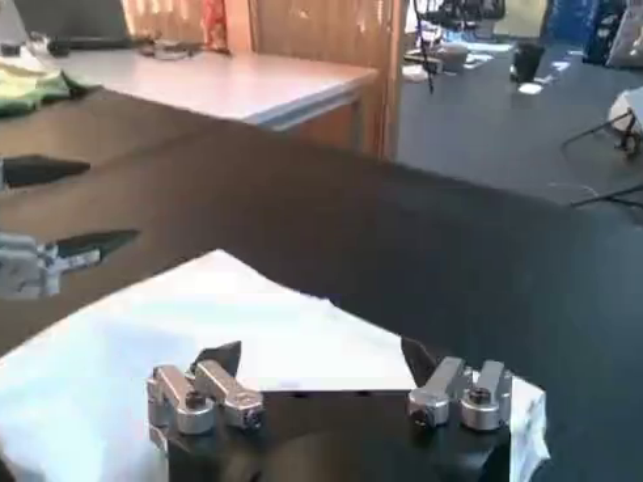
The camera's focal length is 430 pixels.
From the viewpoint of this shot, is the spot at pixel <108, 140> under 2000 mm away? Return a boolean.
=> true
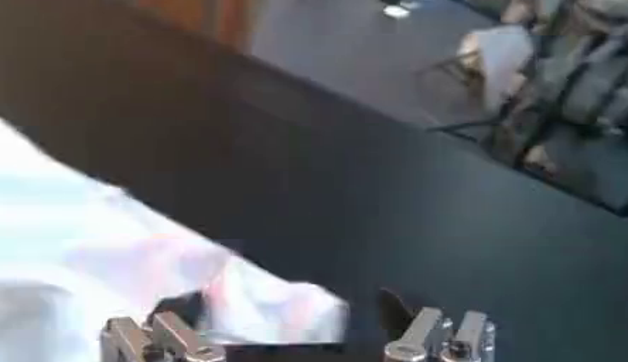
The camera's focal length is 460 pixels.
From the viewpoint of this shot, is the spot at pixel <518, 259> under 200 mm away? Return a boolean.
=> false
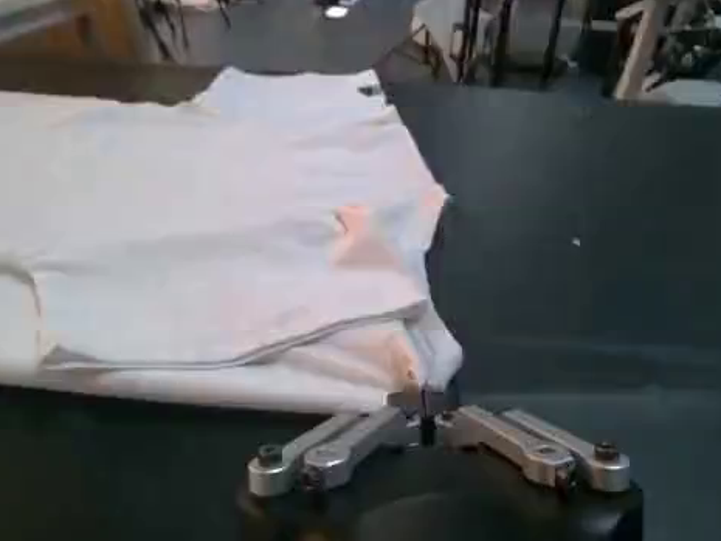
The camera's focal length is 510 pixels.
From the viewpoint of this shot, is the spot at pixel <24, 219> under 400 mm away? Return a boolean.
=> true
